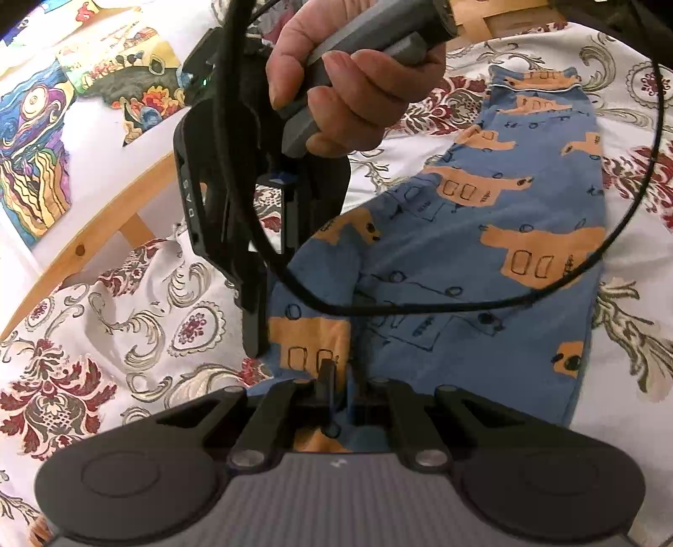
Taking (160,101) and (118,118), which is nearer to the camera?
(118,118)

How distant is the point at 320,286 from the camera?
18.0 centimetres

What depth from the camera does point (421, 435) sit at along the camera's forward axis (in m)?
0.066

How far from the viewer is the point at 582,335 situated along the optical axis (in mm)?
107

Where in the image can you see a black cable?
(420, 307)

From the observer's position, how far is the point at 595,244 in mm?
126

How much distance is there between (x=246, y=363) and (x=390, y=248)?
13.7cm

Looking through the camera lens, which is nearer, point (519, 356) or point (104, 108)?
point (519, 356)

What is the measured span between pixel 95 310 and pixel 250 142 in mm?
332

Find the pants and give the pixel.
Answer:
(484,260)

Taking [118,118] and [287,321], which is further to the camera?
[118,118]

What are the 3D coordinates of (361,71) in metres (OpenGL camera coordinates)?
(0.009, 0.095, -0.111)

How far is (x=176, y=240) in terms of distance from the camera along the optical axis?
1.397ft

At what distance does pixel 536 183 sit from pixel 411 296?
14.0cm

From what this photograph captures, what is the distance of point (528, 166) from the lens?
21.5 cm

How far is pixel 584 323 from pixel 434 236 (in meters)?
0.120

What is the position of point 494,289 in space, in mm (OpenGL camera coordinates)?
(85, 1, -157)

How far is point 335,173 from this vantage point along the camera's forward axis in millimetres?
206

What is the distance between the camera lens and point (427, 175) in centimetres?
24.7
